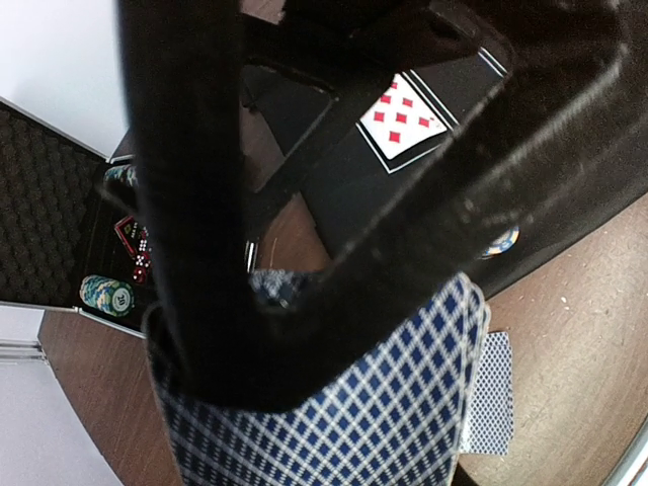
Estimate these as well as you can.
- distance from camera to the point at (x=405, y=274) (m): 0.04
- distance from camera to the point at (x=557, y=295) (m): 0.22
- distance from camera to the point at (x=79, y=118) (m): 0.36
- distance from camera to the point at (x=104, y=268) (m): 0.36
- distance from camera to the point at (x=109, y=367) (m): 0.35
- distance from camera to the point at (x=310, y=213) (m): 0.30
